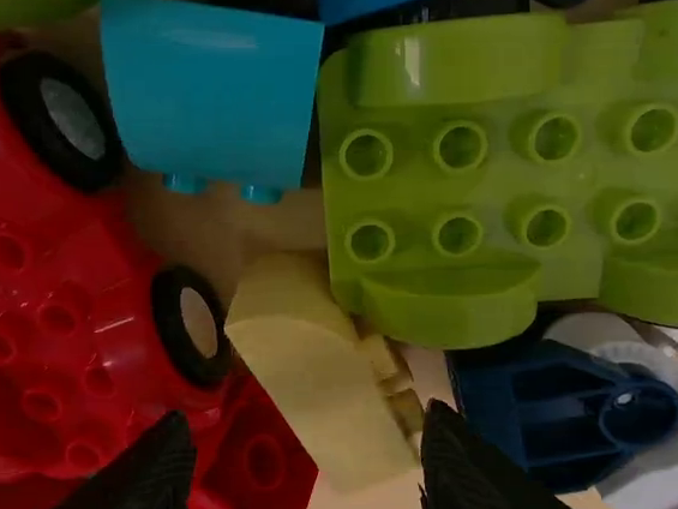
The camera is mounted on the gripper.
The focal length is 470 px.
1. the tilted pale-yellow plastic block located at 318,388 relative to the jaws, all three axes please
Move the gripper 0 cm to the right, 1 cm up and 0 cm back.
